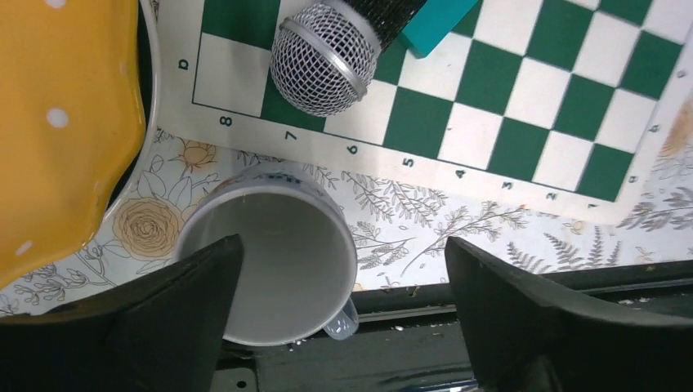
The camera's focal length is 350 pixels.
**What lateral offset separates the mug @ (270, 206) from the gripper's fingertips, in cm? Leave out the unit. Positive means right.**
-4.3

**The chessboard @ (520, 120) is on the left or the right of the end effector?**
right

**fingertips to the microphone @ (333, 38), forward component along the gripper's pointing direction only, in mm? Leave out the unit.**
66

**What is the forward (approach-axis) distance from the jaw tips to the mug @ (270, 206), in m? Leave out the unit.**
0.048

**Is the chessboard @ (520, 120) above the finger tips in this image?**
yes

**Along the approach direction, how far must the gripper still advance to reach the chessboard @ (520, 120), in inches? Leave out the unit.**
4.1

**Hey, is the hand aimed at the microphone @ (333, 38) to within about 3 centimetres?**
no

